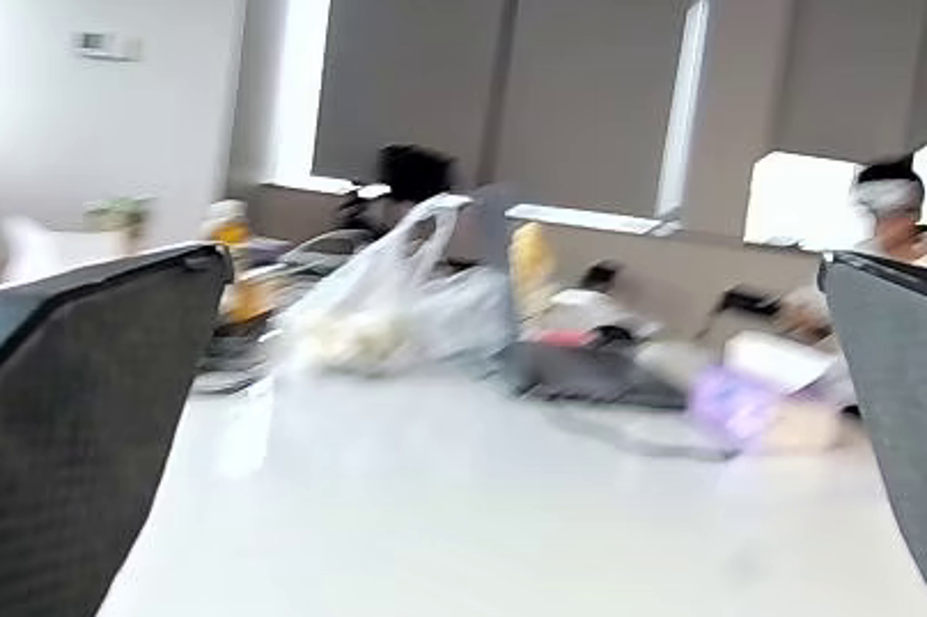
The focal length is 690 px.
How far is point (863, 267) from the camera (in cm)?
8.6
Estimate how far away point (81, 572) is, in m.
0.066
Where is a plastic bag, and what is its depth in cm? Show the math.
Pixel: (382, 315)
Edge pixels: (299, 357), (477, 268)
Span in the image = sqrt((477 - 299)^2 + (357 - 268)^2) = 199 px
Actual span: about 23.9 cm
Depth = focal length * actual span / span in the image = 690 * 23.9 / 199 = 82.9 cm
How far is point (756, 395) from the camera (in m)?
0.738
